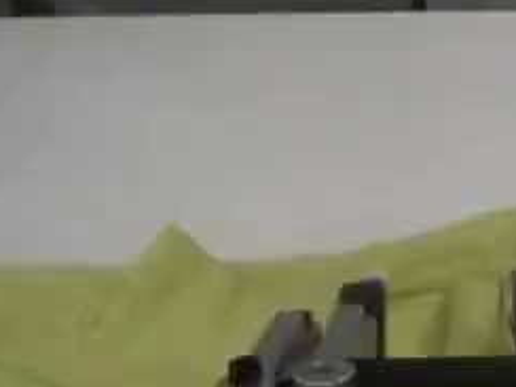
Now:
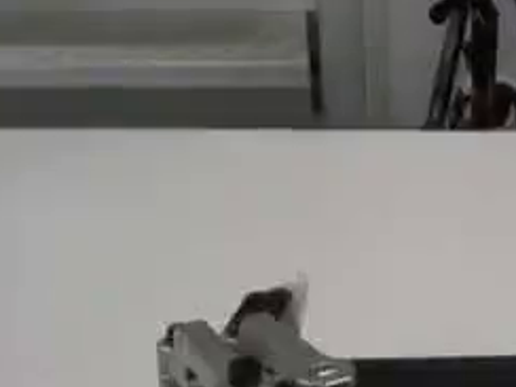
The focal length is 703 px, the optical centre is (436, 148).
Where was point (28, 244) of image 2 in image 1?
[128, 134]
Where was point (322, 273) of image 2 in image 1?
[456, 168]
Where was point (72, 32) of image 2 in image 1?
out of view
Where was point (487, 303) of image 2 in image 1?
out of view
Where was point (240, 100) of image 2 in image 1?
out of view
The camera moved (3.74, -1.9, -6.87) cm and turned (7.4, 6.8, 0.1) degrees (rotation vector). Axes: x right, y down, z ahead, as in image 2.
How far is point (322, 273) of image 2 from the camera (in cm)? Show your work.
In image 1: (456, 168)
Lens distortion: small
Without the rotation = (456, 168) rotated by (-7.4, -6.8, -0.1) degrees = (372, 260)
Disparity in x = 372 - 322 = 50 px
Pixels from centre = 372 - 436 = -64 px
Depth = (focal length × move right - pixels from centre × move ahead) / disparity = (703 × 3.74 - (-64) × (-6.87)) / 50 = (2629.22 - 439.68) / 50 = 2189.54 / 50 = 43.8 cm
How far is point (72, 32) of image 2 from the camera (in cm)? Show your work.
In image 1: out of view, so can't triangulate
Depth ≈ 129.9 cm
